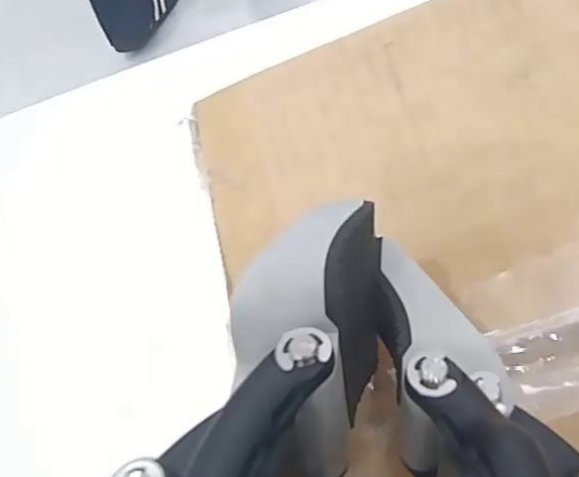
Query: How far away does the point at <217, 60> sit from the point where this was shot?
Result: 41.9 cm
Query: Distance from camera to the point at <45, 124>: does it exceed 90 cm? (Y/N)
Result: N
Query: Verify: the point at <167, 68> has smaller depth from the camera than the point at <501, 256>. (Y/N)
Result: N
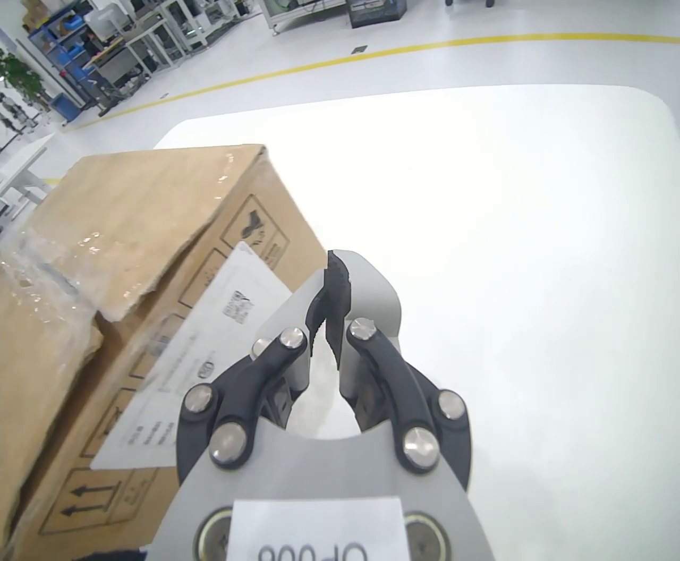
Query: How far away does the white paper label at <197, 362> sit from the point where this was shot?
Result: 14.4 cm
Query: Distance from camera to the point at <188, 286>: does it exceed 30 cm? (Y/N)
Result: N
Query: Verify: the point at <306, 263> has smaller depth from the camera than the point at <274, 346>. (Y/N)
Result: N
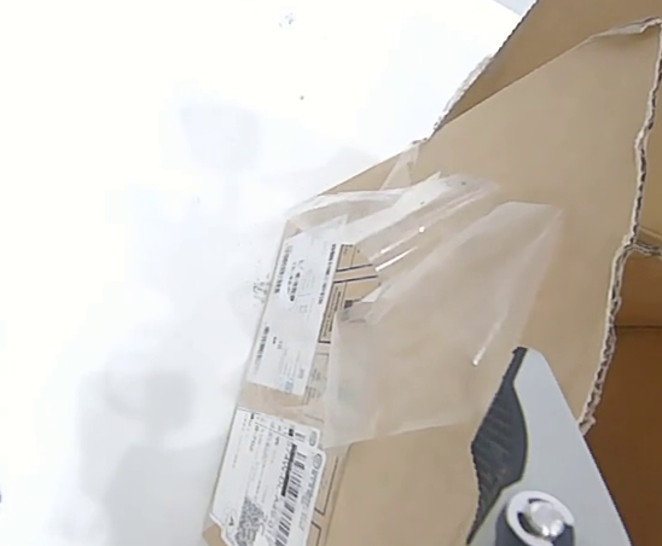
Query: How far away does the point at <539, 446> sit from the point where this was shot?
Result: 10.6 cm
Query: Distance from camera to the point at <191, 151>: does it exceed 90 cm? (Y/N)
Result: N
Query: Verify: the point at <278, 314> has smaller depth from the camera than the point at <627, 456>. (Y/N)
Result: Y
